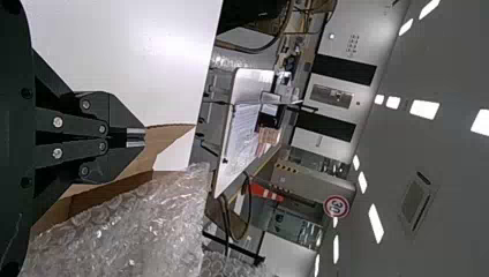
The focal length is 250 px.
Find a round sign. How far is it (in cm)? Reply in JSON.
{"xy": [337, 204], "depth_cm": 461.7}
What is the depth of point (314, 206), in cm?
1112.5
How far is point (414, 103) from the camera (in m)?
5.001
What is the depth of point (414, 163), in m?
4.147
